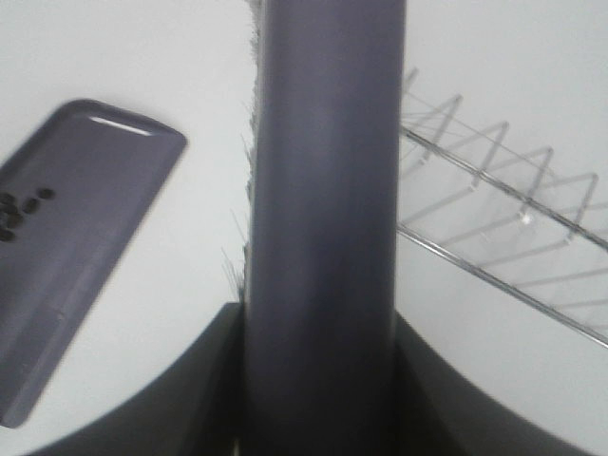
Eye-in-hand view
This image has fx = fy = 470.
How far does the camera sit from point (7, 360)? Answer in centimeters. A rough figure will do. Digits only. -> 31
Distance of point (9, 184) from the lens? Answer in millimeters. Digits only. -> 328
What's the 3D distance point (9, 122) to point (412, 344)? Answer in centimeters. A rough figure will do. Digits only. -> 35
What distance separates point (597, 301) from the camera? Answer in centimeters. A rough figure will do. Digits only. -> 41
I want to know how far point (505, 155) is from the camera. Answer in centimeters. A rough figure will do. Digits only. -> 42
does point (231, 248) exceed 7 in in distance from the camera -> yep
